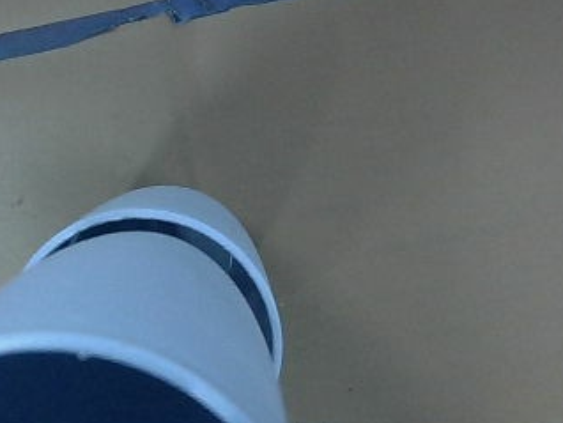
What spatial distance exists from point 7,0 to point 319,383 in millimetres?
196

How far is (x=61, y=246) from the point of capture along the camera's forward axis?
0.272 m

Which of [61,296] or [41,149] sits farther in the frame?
[41,149]

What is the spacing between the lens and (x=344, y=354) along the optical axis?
33.9 cm

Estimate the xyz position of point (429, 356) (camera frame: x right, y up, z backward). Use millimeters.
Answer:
(60, -59, -341)

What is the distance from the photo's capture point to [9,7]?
11.97 inches

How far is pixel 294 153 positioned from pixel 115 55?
79 mm

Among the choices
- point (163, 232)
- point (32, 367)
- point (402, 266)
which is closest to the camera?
point (32, 367)

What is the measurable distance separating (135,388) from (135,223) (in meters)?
0.074

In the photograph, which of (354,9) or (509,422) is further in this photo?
(509,422)

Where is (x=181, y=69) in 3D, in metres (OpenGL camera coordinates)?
(-0.039, 0.055, -0.312)

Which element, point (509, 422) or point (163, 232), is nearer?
point (163, 232)

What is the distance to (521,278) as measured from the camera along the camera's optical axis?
1.102 feet

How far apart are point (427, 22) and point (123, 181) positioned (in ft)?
0.436

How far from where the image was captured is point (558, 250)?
33.4 cm

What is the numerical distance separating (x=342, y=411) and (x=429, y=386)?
0.121 ft

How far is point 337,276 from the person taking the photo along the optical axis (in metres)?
0.332

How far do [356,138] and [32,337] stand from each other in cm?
21.3

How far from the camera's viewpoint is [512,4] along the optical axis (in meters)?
0.314

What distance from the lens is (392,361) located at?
0.340 m

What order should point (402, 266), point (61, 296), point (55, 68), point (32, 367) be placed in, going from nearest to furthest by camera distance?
1. point (61, 296)
2. point (32, 367)
3. point (55, 68)
4. point (402, 266)

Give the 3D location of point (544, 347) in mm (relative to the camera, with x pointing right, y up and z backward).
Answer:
(106, -55, -342)

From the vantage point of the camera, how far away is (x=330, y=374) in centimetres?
34.0
